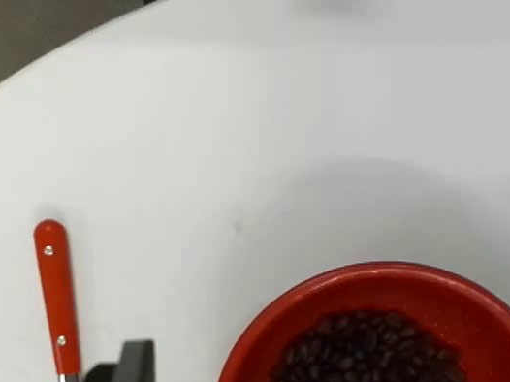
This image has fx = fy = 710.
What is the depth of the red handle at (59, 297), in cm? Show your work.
Physical size ≈ 8.8 cm
Opposite edges: (47, 219), (71, 375)
Size in the image = √((71 − 47)² + (375 − 219)²) = 158 px
Distance = focal length × physical size ÷ size in the image = 710 × 8.8 ÷ 158 = 39.5 cm
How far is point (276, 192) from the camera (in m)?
0.382
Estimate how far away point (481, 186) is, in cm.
37.2
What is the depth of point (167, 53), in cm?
37.9
